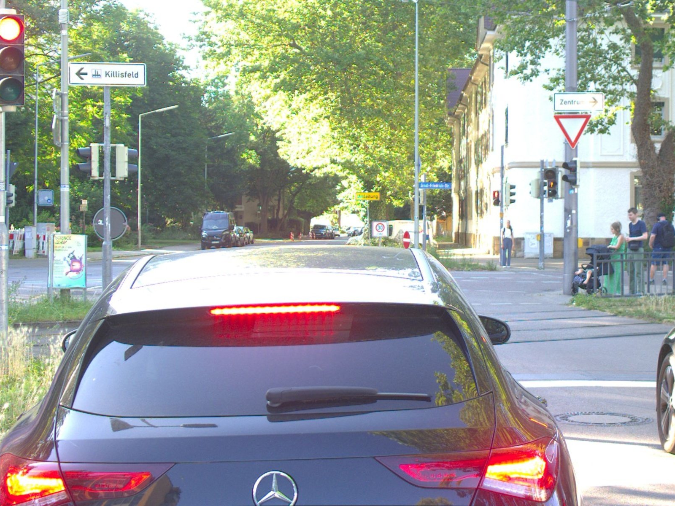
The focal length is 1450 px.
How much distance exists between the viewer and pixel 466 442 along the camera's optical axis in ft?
12.5

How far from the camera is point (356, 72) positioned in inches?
2553

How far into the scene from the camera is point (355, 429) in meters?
3.74

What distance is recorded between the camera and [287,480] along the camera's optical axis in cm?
353

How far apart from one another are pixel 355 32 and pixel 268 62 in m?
7.34

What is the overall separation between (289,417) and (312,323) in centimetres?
37

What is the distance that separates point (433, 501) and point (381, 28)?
6171cm

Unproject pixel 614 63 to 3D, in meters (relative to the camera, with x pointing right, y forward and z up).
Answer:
(9.11, 47.53, 6.19)

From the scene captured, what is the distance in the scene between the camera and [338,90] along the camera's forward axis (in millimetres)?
65897

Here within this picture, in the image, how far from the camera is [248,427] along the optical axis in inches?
145

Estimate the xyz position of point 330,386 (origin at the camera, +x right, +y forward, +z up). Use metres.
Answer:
(-0.02, 3.88, -0.36)

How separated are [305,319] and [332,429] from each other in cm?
36

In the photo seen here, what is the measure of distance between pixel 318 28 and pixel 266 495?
60.9m

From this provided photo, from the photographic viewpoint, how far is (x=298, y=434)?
374cm

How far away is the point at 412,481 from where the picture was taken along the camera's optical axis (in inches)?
145

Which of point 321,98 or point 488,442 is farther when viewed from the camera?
point 321,98

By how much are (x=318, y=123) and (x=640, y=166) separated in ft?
61.8

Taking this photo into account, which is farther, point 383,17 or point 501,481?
point 383,17

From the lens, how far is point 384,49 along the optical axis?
6205 centimetres

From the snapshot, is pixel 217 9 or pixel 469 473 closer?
pixel 469 473

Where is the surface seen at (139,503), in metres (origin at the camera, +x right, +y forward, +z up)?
(-0.49, 3.59, -0.62)
